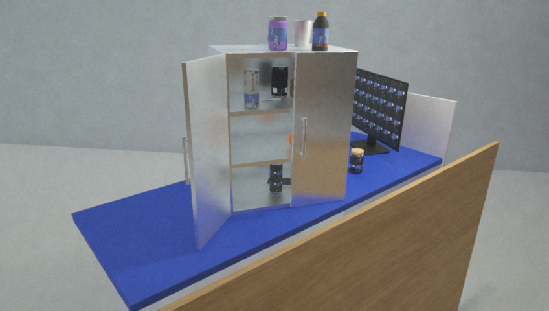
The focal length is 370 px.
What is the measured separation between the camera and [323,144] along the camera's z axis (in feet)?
4.558

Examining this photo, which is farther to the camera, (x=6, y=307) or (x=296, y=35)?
(x=6, y=307)

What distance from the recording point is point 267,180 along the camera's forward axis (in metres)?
1.644

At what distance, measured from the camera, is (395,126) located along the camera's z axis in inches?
71.96

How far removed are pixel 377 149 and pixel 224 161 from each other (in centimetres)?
108.4

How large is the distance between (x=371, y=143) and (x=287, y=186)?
0.721 m

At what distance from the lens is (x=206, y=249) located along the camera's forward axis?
3.904 feet

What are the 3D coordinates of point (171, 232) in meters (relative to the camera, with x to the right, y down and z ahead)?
(-0.357, 0.268, 1.277)

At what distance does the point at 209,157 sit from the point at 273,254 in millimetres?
398

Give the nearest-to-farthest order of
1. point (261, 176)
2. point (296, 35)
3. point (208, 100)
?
point (208, 100)
point (296, 35)
point (261, 176)

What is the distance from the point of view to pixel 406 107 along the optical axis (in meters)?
2.061

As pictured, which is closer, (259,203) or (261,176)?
(259,203)

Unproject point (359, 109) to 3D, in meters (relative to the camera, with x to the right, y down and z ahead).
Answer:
(0.496, -0.266, 2.150)

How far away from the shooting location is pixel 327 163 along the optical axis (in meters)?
1.425

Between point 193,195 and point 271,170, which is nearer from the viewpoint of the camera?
point 193,195

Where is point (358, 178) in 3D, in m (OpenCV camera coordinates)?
(0.389, 0.107, 1.714)

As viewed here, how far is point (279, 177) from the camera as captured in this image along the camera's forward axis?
1501 millimetres

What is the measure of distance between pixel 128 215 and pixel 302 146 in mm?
698

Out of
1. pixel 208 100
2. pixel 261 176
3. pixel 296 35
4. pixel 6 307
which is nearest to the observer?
pixel 208 100

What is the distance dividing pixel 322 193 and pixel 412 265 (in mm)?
469

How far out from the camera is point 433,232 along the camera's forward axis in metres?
1.535

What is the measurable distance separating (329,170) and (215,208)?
1.554 feet

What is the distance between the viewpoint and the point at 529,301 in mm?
2224
